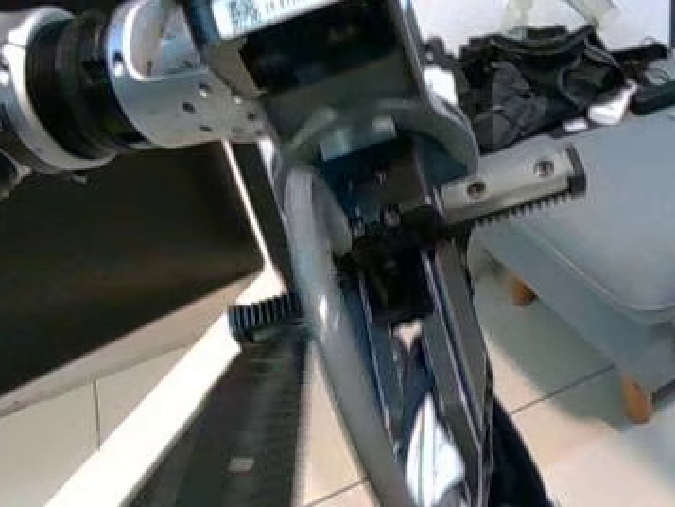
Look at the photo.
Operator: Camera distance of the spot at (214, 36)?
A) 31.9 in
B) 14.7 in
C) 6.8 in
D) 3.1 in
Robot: C)
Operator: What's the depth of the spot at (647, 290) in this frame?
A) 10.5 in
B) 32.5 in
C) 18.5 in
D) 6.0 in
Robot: B)
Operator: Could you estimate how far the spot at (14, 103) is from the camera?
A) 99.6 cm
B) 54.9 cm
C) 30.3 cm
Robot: C)
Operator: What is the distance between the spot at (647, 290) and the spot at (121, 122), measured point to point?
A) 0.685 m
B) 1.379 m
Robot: A)
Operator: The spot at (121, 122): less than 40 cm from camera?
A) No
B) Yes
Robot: B)
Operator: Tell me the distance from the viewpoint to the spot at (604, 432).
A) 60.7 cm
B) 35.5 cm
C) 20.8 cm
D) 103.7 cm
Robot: D)
